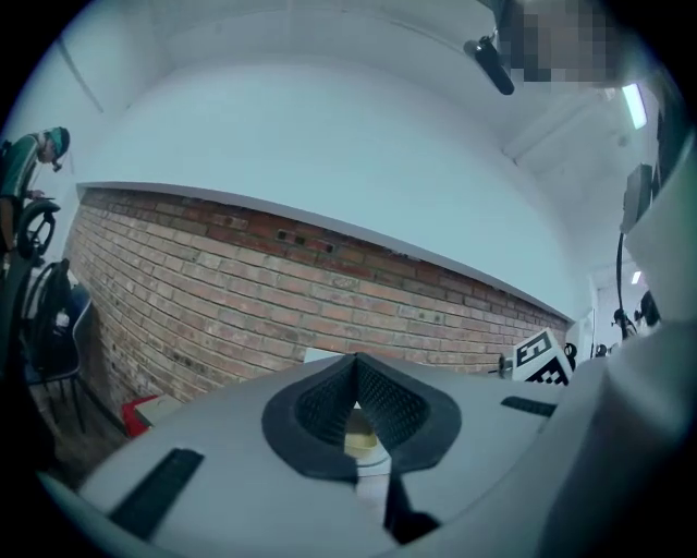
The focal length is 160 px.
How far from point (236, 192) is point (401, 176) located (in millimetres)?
617

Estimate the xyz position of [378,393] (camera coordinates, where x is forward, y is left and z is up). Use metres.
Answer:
(0.082, -0.016, -0.066)

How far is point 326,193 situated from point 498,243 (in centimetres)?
88.4

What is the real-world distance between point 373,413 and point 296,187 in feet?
1.940

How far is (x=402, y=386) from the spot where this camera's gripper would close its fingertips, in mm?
46

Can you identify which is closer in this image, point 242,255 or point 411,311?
point 242,255

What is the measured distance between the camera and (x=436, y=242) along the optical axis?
58.3 centimetres

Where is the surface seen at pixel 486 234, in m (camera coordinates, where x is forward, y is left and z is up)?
(0.672, -0.679, 0.212)

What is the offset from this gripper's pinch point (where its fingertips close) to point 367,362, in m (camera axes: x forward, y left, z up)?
(-0.016, -0.003, 0.002)

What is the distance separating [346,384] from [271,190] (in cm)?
58.0

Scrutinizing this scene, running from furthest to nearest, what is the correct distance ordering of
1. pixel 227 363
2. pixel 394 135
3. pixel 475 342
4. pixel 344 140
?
1. pixel 475 342
2. pixel 394 135
3. pixel 344 140
4. pixel 227 363

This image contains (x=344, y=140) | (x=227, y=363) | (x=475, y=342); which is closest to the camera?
(x=227, y=363)

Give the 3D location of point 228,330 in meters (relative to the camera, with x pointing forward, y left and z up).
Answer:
(0.511, 0.445, -0.196)

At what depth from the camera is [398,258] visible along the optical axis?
693 millimetres

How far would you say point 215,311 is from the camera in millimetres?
511

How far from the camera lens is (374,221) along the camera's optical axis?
53.6cm

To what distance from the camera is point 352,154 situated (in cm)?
56.4

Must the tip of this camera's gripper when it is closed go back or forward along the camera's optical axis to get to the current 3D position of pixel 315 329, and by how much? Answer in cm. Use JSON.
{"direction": "forward", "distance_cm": 46.9}

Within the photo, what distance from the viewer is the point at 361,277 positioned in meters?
0.647

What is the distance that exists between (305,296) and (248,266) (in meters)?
0.246

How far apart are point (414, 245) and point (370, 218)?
0.602ft

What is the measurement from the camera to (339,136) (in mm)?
567

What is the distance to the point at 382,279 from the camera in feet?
2.177

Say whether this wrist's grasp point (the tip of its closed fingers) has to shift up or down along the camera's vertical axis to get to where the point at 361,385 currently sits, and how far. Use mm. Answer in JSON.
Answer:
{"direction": "down", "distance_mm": 18}

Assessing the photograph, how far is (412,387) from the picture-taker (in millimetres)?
65

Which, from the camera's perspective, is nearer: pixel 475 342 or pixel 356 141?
pixel 356 141

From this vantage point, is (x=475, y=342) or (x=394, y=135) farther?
(x=475, y=342)
